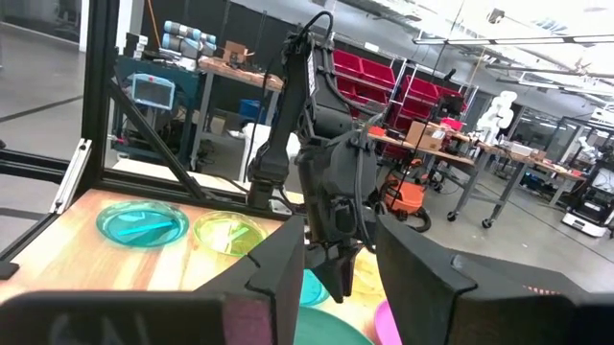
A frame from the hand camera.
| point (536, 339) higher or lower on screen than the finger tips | Lower. |
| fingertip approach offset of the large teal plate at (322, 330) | 256 millimeters. |
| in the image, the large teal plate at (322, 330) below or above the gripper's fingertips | Below. |
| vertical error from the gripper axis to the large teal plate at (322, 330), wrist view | 324 millimeters down. |
